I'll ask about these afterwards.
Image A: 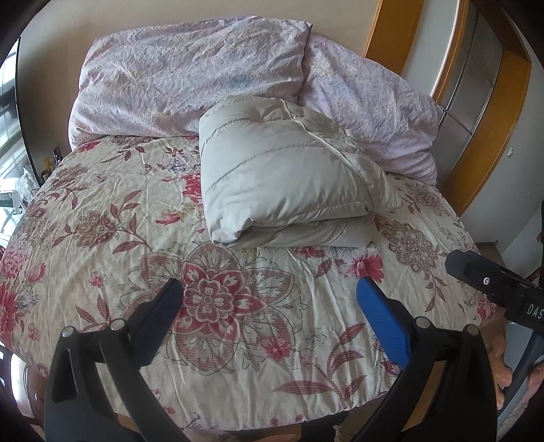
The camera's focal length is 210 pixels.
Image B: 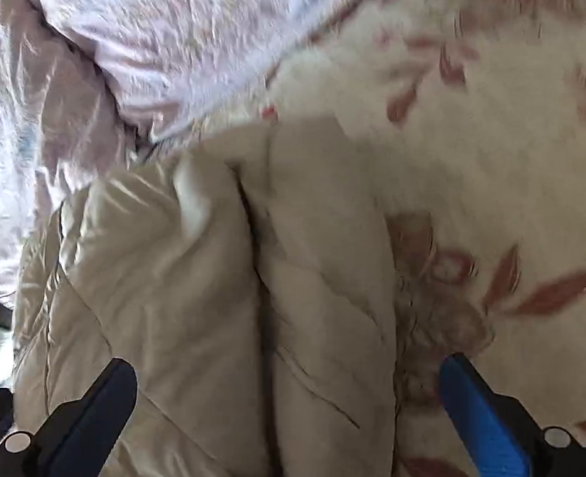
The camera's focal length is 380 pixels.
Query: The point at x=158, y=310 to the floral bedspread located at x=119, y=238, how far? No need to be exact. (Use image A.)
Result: Around 0.21 meters.
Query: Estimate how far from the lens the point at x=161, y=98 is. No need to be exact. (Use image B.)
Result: I'd say 0.39 meters.
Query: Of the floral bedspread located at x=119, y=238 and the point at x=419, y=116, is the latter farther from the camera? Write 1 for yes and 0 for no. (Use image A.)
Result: 1
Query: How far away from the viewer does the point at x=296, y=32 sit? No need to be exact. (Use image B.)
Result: 0.32 meters from the camera.
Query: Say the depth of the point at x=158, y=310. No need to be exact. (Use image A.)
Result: 0.08 meters from the camera.
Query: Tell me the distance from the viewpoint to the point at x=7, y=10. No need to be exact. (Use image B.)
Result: About 0.34 meters from the camera.
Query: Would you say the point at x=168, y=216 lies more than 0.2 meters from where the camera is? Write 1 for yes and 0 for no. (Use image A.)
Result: 1
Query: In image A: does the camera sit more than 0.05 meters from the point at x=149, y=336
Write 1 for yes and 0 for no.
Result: 1
